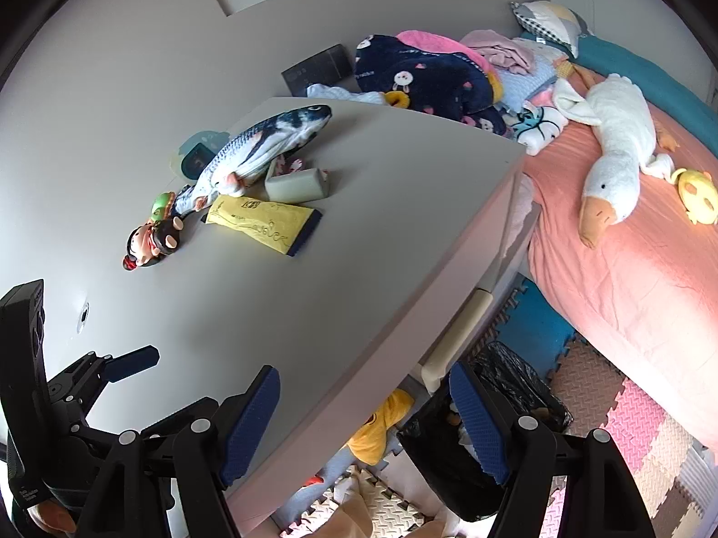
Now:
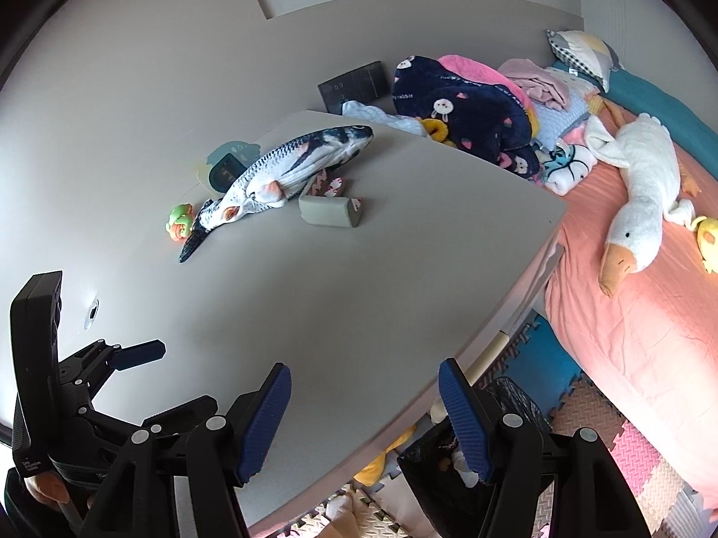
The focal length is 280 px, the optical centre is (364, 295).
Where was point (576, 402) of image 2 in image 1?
[572, 363]
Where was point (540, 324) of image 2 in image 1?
[527, 288]
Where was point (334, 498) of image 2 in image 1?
[340, 481]
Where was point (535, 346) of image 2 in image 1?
[525, 310]
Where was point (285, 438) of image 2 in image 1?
hidden
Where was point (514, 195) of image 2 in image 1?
[469, 143]
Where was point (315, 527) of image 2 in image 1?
[325, 513]
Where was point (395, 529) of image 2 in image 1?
[404, 507]
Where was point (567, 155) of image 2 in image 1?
[536, 116]
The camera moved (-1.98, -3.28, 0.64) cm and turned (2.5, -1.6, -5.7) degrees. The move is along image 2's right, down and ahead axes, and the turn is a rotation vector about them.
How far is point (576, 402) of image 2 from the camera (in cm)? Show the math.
In image 1: (572, 363)
Lens distortion: too large to triangulate
Depth ≈ 69.0 cm
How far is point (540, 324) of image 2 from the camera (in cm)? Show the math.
In image 1: (527, 288)
Lens distortion: too large to triangulate
Depth ≈ 86.3 cm
